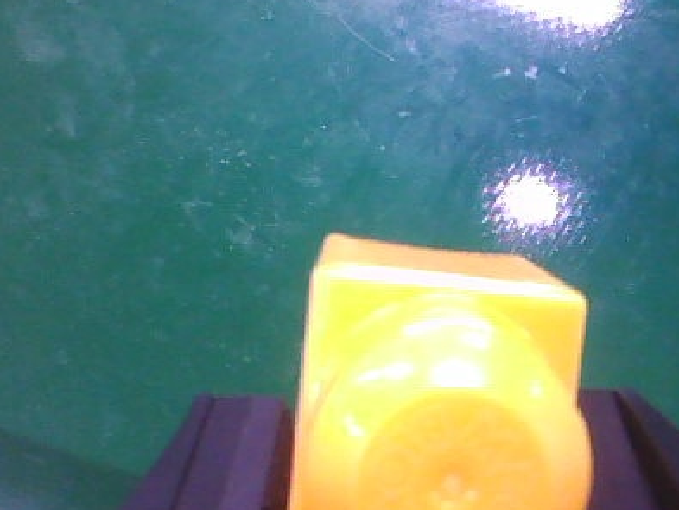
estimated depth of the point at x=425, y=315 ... 8.9 centimetres
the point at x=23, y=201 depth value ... 29.9 centimetres
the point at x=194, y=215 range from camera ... 30.0 centimetres
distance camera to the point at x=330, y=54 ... 31.6 centimetres
